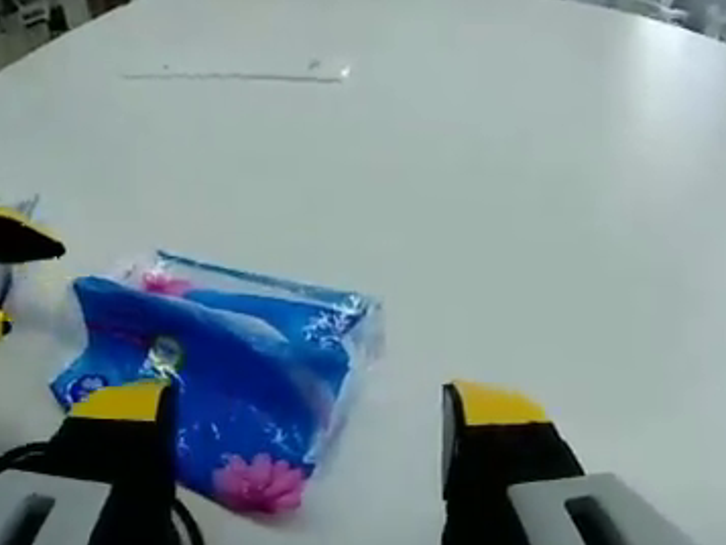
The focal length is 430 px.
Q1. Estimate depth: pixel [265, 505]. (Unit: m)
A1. 0.133 metres.

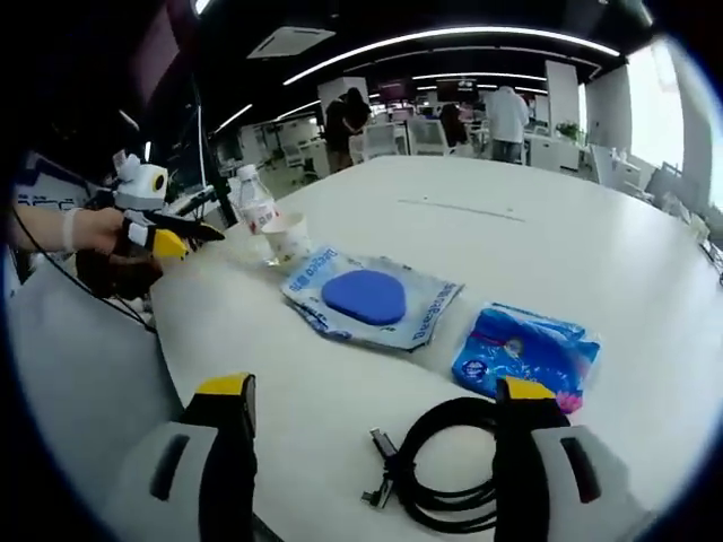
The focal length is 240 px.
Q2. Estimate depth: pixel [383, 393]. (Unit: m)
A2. 0.187 metres.

